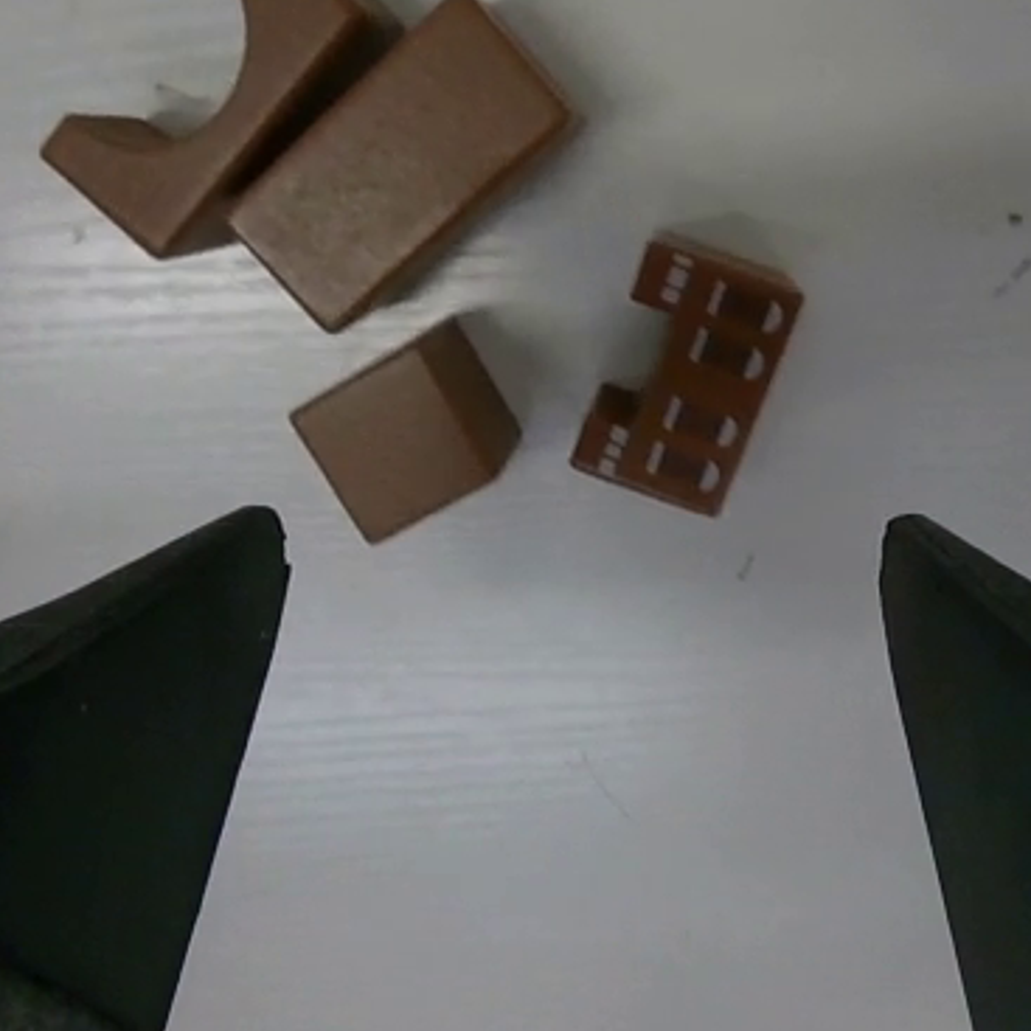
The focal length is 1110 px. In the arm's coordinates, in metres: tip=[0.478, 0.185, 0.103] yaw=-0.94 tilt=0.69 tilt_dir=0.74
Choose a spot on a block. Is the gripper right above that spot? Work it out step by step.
Block: pixel (456, 113)
Spot straight below the gripper: (616, 446)
Gap right in the picture ≈ -0.027 m
Gap up in the picture ≈ 0.058 m
Picture right, in the arm's axes = (cos(yaw), sin(yaw)) = (cos(-0.94), sin(-0.94)) = (0.590, -0.808)
Picture up, in the arm's axes = (-sin(yaw), cos(yaw)) = (0.808, 0.590)
Move = gap right · picture right + gap up · picture up = -0.027 · (0.590, -0.808) + 0.058 · (0.808, 0.590) = (0.031, 0.056) m
Goal = tip + move = (0.478, 0.185) + (0.031, 0.056) = (0.509, 0.241) m
Length of the move = √(0.031² + 0.056²) = 0.064 m
Lined up (within 0.02 m)? 0.064 ≥ 0.02, so no
